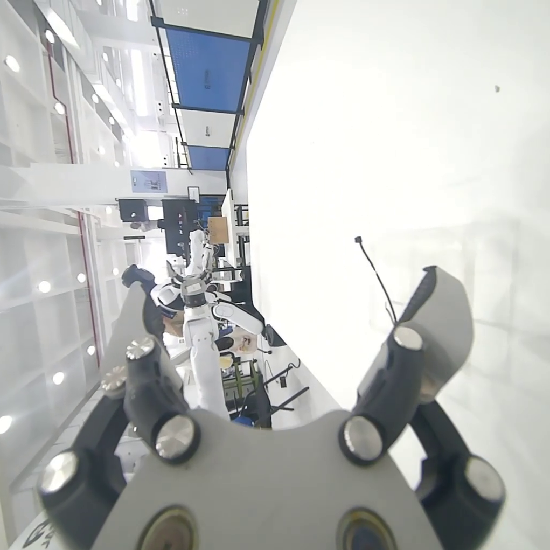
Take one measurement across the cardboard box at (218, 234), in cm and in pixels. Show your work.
Physical span ≈ 23.3 cm
Opposite edges: (217, 217), (219, 244)
Span in the image = √((219 − 217)² + (244 − 217)²) = 27 px
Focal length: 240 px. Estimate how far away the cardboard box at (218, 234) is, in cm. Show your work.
Distance from the camera = focal length × physical span ÷ span in the image = 240 × 23.3 ÷ 27 = 207.1 cm
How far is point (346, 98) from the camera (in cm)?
25.7
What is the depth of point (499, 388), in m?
0.132
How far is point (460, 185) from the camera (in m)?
0.148
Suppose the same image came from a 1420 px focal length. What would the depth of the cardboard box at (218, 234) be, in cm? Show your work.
Distance from the camera = focal length × physical span ÷ span in the image = 1420 × 23.3 ÷ 27 = 1225.4 cm
